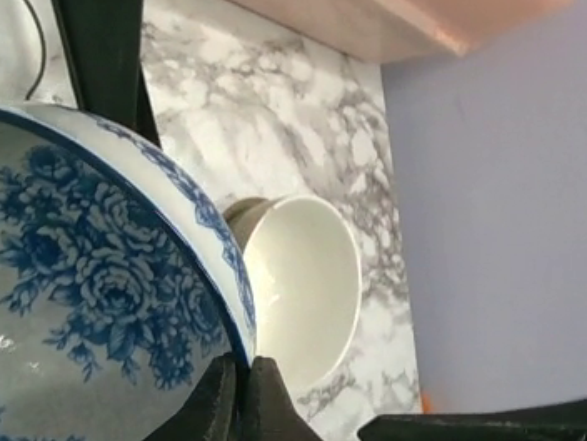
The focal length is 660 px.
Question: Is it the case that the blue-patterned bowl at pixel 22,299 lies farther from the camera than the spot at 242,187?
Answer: nope

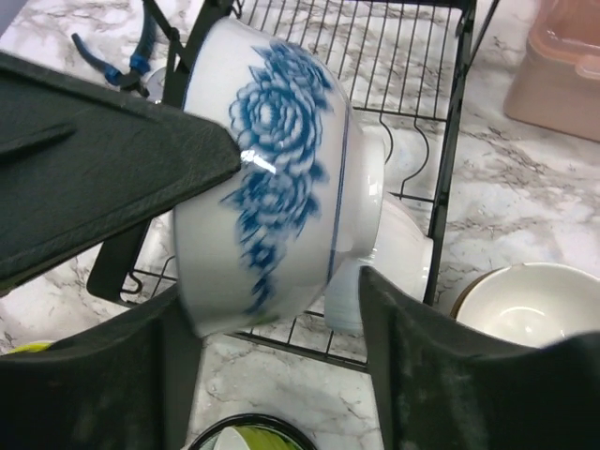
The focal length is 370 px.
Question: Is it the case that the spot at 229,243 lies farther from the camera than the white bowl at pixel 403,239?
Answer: nope

